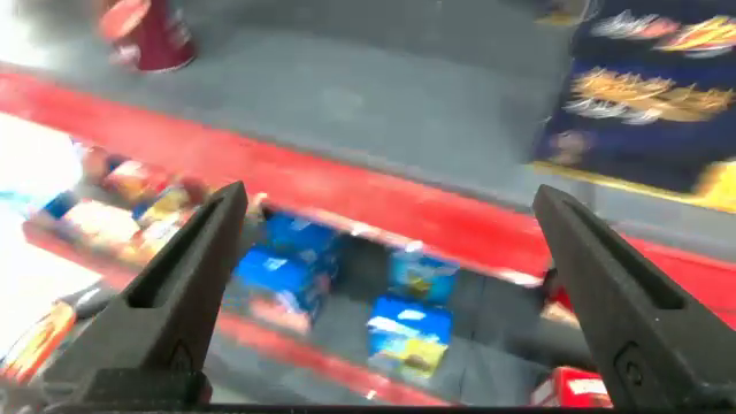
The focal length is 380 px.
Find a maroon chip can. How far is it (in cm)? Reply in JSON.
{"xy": [144, 29], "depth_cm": 28.2}
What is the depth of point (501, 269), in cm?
22.6
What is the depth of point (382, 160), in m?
0.234
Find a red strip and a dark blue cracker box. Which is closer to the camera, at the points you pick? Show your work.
Red strip: pixel (274, 345), depth ~ 60.2 cm
Dark blue cracker box: pixel (409, 327), depth ~ 46.5 cm
Comparison: 46.5 < 60.2
Closer: dark blue cracker box
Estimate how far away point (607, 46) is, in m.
0.170
